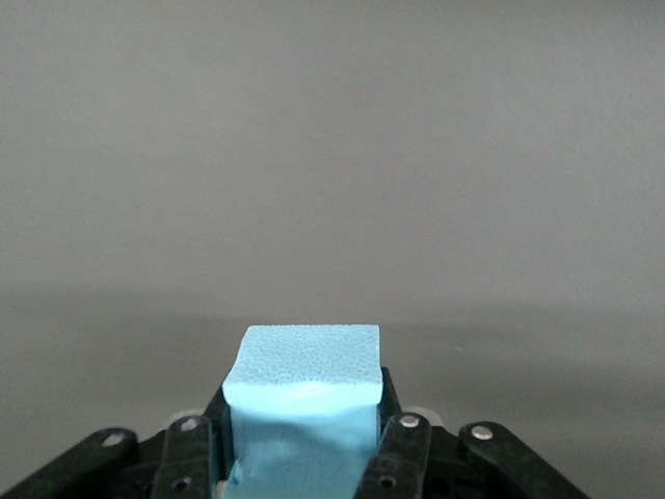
> depth check: the light blue block @ <307, 359> beyond point <595, 216>? (yes/no)
No.
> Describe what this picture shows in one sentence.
A black gripper holds a light blue, foam-like block in front of a plain grey surface.
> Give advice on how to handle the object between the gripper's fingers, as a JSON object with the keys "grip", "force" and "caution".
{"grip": "hold it by two opposite sides", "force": "light", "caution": "avoid squeezing hard, as it may dent or tear"}
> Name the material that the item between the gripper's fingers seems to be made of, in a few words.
Soft foam or sponge
> Checking: how far is point <135, 240> from my camera right now?
Roughly 350 millimeters.
